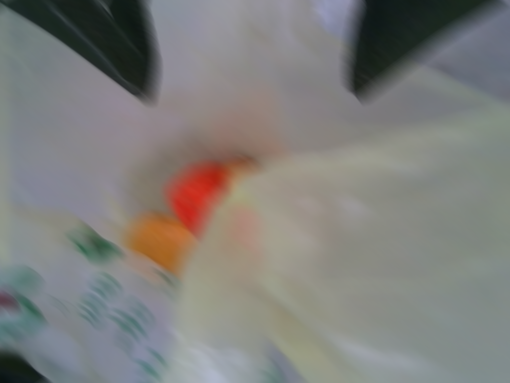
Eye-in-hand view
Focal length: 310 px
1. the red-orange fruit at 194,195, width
Somewhere near 54 millimeters.
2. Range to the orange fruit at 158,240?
Close to 294 millimeters.
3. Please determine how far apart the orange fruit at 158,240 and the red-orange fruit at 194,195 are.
That's roughly 76 millimeters.
